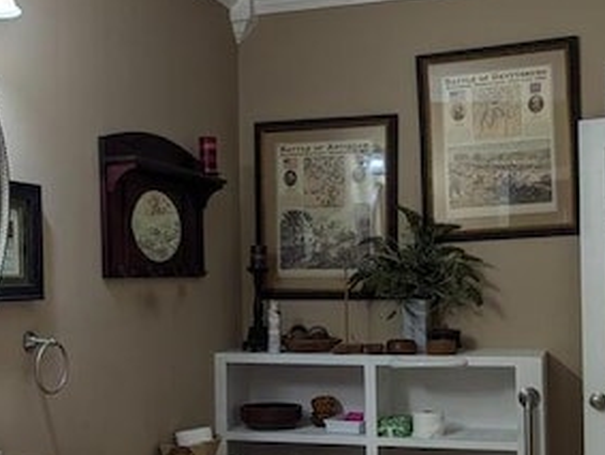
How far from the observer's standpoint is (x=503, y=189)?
3.93 metres

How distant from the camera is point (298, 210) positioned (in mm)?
4158

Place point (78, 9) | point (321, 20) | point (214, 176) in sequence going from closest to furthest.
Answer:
1. point (78, 9)
2. point (214, 176)
3. point (321, 20)

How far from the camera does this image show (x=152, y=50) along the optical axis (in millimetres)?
3392

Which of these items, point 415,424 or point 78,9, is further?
point 415,424

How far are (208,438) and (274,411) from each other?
1.42ft

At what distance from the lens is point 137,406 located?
3105mm

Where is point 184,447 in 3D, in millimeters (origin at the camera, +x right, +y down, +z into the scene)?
(-413, 775, 3232)

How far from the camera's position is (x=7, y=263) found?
239 cm

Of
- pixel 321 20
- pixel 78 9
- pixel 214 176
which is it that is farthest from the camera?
pixel 321 20

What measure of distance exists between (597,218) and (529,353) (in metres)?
0.58

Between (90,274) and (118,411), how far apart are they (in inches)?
18.6

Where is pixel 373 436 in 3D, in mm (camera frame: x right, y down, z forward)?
(272, 811, 3583)

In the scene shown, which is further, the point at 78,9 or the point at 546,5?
the point at 546,5

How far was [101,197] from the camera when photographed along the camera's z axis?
9.58 ft

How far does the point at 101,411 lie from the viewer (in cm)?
287

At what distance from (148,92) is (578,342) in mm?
1958

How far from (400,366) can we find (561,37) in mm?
1493

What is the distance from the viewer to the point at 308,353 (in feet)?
12.4

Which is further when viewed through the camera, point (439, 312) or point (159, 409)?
point (439, 312)

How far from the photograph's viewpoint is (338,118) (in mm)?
4154

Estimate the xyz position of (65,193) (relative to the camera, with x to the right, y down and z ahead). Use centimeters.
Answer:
(-69, -10, 273)

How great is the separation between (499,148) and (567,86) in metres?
0.36
